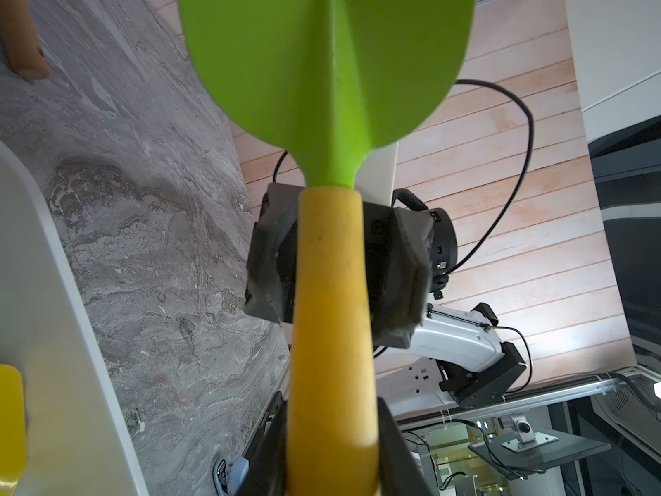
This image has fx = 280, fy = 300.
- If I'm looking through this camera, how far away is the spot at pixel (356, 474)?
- About 0.063 m from the camera.
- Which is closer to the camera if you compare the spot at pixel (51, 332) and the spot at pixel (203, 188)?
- It's the spot at pixel (51, 332).
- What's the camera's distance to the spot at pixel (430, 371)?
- Close to 0.425 m.
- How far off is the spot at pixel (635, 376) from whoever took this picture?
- I'd estimate 0.674 m.
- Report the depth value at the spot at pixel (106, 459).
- I'd say 0.173 m.
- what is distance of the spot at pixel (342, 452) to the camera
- About 0.063 m.
